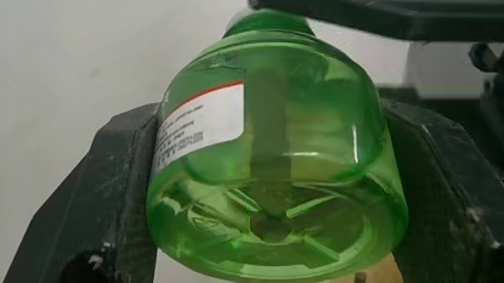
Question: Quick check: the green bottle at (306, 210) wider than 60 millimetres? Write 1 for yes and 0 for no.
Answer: 0

